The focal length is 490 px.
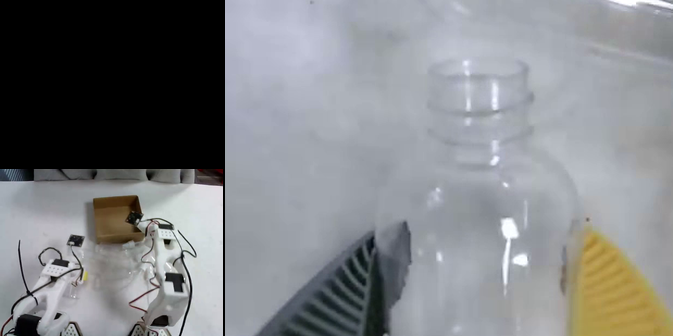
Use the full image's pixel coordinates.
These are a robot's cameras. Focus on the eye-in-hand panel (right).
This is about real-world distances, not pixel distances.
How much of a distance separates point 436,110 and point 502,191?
2.9 centimetres

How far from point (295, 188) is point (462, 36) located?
59 mm

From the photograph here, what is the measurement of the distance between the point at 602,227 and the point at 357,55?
0.079 metres

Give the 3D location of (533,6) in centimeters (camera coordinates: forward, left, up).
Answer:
(11.8, -2.0, 3.9)

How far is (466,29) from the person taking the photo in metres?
0.120

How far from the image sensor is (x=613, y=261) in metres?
0.120

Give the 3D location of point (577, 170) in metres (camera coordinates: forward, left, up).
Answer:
(0.129, -0.034, -0.001)

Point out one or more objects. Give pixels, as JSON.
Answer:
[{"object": "clear bottle", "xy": [484, 260]}]

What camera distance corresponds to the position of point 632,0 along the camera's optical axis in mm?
117

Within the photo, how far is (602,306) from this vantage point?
106mm

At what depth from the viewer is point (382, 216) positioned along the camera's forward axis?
13.5cm

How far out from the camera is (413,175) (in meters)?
0.134

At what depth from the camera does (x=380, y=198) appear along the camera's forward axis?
13.3cm

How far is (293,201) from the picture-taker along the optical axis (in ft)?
0.434

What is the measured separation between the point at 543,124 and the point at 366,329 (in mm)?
66
